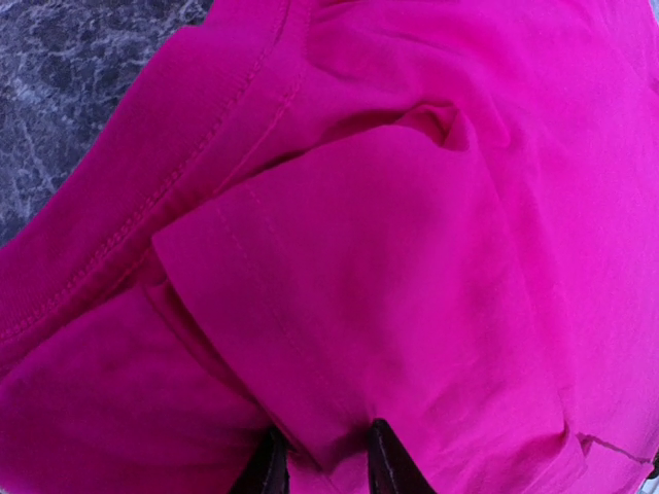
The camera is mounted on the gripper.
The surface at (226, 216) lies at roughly 7.9 cm from the camera.
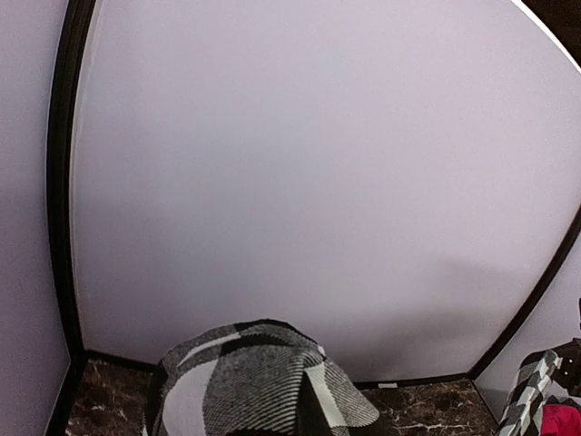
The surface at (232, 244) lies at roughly 50.9 cm from the camera.
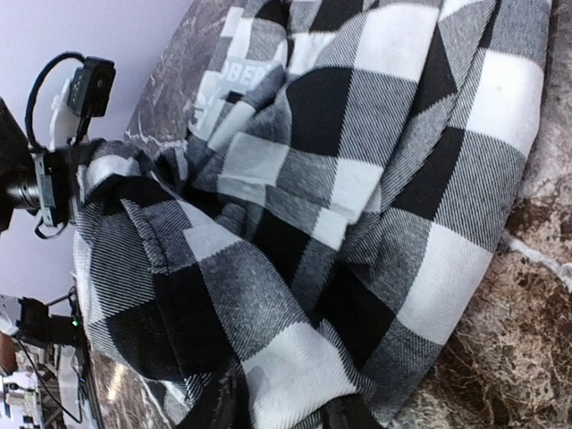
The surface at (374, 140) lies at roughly 11.2 cm from the camera.
